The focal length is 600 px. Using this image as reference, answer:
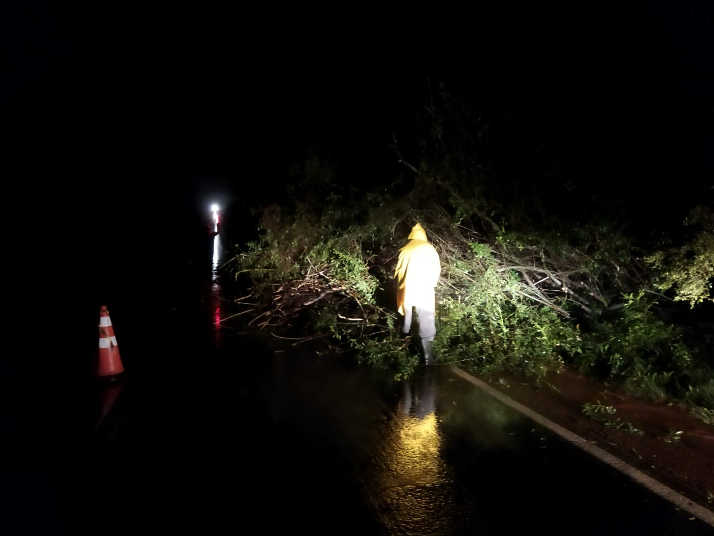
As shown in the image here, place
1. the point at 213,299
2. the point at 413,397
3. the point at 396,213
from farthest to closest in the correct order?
1. the point at 213,299
2. the point at 396,213
3. the point at 413,397

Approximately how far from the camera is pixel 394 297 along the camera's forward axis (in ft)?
31.4

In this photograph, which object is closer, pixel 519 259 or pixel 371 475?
pixel 371 475

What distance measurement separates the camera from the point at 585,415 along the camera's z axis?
5531mm

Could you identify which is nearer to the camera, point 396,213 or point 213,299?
point 396,213

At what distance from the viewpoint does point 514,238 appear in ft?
25.5

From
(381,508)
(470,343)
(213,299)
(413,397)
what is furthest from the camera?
(213,299)

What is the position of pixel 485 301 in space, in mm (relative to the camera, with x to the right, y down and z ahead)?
(1706, 448, 7949)

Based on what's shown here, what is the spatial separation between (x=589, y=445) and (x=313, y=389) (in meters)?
2.90

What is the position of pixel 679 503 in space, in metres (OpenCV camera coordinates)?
(2.16, 1.58, 4.01)

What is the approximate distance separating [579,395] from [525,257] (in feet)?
8.37

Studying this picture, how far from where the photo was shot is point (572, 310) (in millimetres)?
8312

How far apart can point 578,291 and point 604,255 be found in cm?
106

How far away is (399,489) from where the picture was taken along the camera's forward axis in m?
4.23

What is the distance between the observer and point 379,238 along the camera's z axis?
31.2ft

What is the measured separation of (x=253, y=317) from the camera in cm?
1059

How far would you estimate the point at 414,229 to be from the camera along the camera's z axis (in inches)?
294

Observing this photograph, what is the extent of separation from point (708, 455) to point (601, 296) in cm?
352

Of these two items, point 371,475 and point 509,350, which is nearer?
point 371,475

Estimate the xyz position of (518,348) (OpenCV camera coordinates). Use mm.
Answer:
(1937, 960, 7184)

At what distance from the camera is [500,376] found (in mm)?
6781

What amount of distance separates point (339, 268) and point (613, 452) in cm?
577

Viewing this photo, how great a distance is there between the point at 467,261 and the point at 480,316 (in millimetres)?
807
